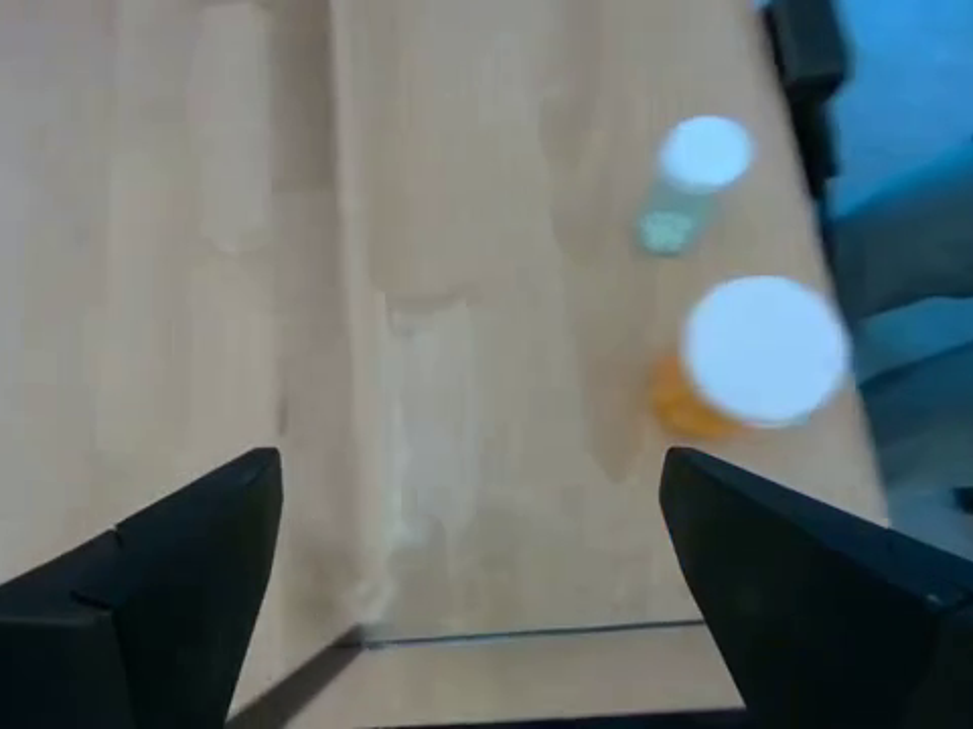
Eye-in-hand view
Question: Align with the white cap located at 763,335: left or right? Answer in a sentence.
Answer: In the photo, the white cap located at 763,335 is found to the right of the gripper.

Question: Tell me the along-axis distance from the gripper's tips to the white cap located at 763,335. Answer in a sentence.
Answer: For the fingertips to be even with the white cap located at 763,335, the arm must advance 9.0 cm.

